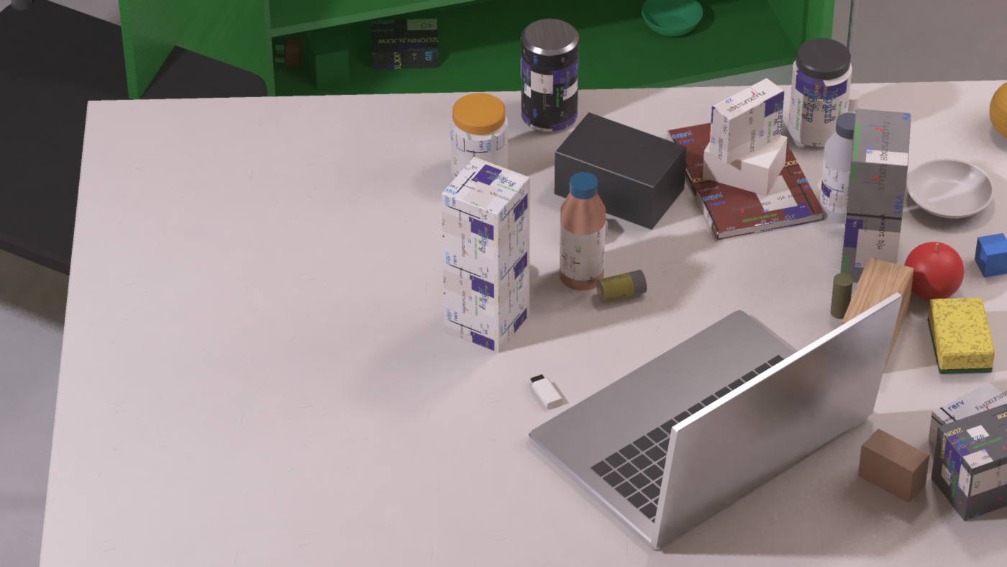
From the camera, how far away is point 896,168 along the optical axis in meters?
3.241

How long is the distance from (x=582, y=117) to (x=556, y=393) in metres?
0.469

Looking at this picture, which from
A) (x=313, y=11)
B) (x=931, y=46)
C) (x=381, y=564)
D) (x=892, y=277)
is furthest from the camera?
(x=931, y=46)

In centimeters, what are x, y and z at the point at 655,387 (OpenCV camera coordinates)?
(16.1, 11.0, 322.3)

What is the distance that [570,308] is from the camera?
333.0 centimetres

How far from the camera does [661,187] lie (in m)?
3.403

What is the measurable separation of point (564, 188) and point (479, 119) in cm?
12.9

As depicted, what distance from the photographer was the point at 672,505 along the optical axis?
9.906ft

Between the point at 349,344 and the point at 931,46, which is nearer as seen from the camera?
the point at 349,344

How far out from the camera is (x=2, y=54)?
4.151 meters

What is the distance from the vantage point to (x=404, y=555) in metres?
3.065

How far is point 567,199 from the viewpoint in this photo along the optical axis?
3292 millimetres

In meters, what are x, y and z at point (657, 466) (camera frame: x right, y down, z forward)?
(0.158, 0.188, 3.137)

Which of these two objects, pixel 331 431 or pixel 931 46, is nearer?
pixel 331 431

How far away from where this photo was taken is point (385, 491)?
3130mm

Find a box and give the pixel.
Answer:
(746,121)

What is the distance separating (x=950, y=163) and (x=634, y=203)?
14.69 inches

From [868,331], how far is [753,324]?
0.825ft
